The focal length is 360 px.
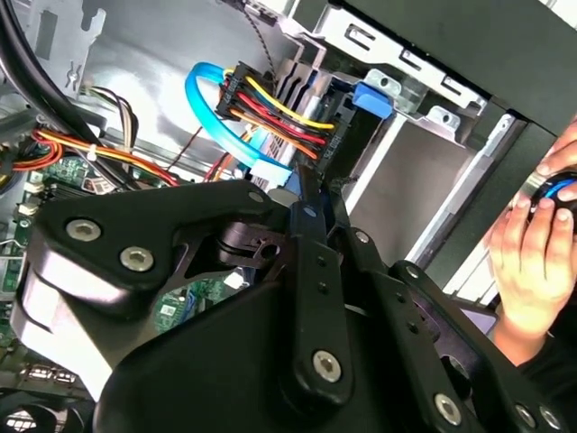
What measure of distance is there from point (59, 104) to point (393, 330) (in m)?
0.196

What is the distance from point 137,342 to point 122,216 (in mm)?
27

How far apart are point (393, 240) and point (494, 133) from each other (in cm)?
9.6

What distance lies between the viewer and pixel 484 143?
0.159 metres

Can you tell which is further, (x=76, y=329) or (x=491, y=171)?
(x=491, y=171)

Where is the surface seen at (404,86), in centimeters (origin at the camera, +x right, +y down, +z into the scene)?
(5.2, -5.7, 15.6)

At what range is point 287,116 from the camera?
15.4 centimetres

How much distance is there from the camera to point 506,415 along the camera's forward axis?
0.248 feet

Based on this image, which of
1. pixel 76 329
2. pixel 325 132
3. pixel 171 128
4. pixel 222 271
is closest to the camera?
pixel 76 329

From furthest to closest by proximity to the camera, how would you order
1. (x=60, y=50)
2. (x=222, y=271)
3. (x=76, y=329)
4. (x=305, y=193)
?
(x=60, y=50), (x=305, y=193), (x=222, y=271), (x=76, y=329)

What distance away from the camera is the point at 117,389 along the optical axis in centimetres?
5.4

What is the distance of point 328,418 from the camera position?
0.062 m

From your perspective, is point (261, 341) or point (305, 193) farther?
point (305, 193)

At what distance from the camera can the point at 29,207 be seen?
0.905 feet

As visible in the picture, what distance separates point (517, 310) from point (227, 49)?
43.2cm

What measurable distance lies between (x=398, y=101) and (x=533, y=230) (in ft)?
0.976

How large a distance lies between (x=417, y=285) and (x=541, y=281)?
1.164 feet

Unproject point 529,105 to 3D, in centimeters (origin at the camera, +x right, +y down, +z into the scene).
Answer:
(10.4, -4.7, 15.1)

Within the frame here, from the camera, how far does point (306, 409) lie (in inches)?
2.39

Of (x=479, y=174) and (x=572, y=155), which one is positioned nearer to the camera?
(x=479, y=174)

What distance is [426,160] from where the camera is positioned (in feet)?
0.751

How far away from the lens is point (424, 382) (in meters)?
0.068

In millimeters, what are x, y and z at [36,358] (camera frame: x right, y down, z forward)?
(-255, 146, 358)
